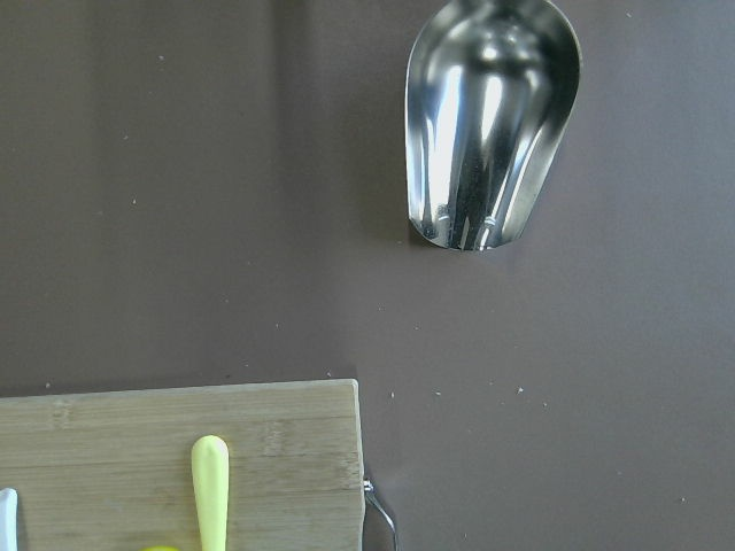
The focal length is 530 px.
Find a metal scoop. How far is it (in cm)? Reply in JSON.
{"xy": [494, 63], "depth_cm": 30.8}
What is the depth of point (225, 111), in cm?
34.5
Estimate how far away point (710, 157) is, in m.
0.329
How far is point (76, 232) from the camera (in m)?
0.349
